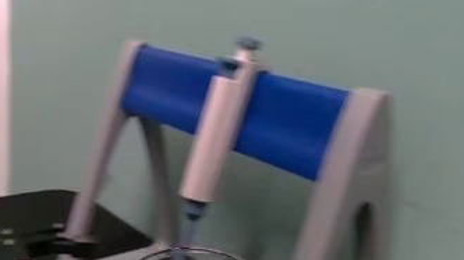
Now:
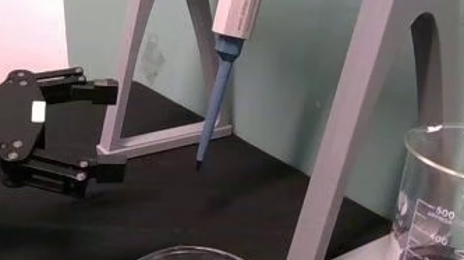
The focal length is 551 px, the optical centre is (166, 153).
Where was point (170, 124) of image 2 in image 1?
[126, 247]
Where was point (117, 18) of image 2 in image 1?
[67, 131]
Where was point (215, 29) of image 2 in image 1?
[184, 192]
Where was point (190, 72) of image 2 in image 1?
[139, 193]
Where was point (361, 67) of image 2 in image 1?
[314, 247]
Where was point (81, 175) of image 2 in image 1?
out of view
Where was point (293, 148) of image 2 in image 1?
out of view
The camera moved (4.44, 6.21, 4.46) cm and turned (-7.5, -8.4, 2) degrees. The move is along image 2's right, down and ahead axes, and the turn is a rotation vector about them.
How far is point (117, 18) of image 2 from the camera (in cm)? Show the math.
Same point in image 1: (67, 131)
Lens distortion: small
Without the rotation = (67, 131) rotated by (7.5, 8.4, -2) degrees = (146, 61)
Disparity in y = 61 - 18 = 43 px
Pixels from centre = 61 - 153 = -92 px
Depth = (focal length * move down - pixels from centre * move ahead) / disparity = (551 * 6.21 - (-92) * 4.46) / 43 = (3421.71 - (-410.32)) / 43 = 3832.03 / 43 = 89.1 cm
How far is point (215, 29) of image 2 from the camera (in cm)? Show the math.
Same point in image 1: (184, 192)
Lens distortion: small
Without the rotation = (184, 192) rotated by (7.5, 8.4, -2) degrees = (266, 118)
Disparity in y = 118 - 29 = 89 px
Pixels from centre = 118 - 153 = -35 px
Depth = (focal length * move down - pixels from centre * move ahead) / disparity = (551 * 6.21 - (-35) * 4.46) / 89 = (3421.71 - (-156.1)) / 89 = 3577.81 / 89 = 40.2 cm
